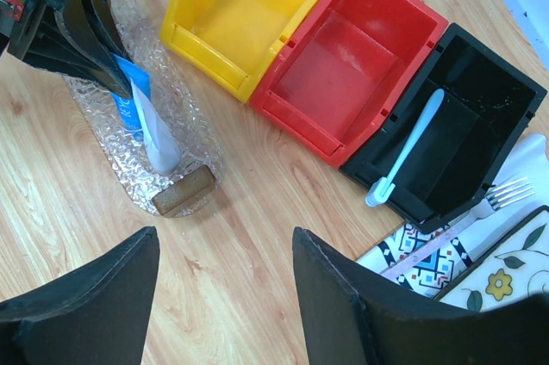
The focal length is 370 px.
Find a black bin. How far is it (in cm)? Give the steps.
Location: (492, 100)
Endpoints: (393, 208), (504, 60)
Apparent span = √((504 - 393)² + (208 - 60)²) = 185 px
Physical span ≈ 18.7 cm
Distance = focal length · physical span / apparent span = 370 · 18.7 / 185 = 37.4 cm
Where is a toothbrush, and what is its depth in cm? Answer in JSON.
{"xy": [383, 186], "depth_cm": 37.3}
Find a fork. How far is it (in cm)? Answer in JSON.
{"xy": [515, 190], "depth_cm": 43.3}
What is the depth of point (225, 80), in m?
0.396
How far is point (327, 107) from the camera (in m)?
0.433
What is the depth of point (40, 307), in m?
0.071
